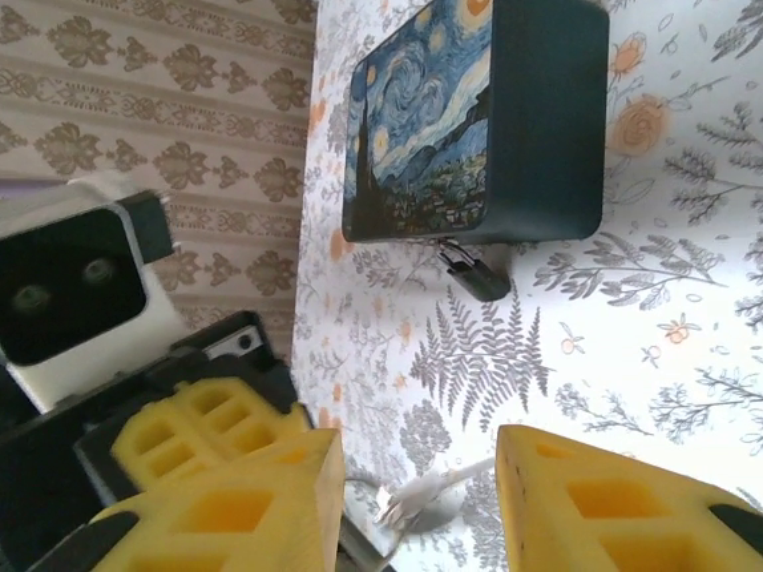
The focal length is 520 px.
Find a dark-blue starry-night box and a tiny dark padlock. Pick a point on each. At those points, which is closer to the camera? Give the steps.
Dark-blue starry-night box: at (516, 108), depth ≈ 23.3 cm
Tiny dark padlock: at (479, 277), depth ≈ 31.1 cm
Compare the depths: 23.3 < 31.1
Answer: dark-blue starry-night box
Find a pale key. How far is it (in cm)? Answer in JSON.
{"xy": [430, 494], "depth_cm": 37.7}
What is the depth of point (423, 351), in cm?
40.6
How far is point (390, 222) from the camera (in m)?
0.305
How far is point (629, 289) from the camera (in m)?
0.245
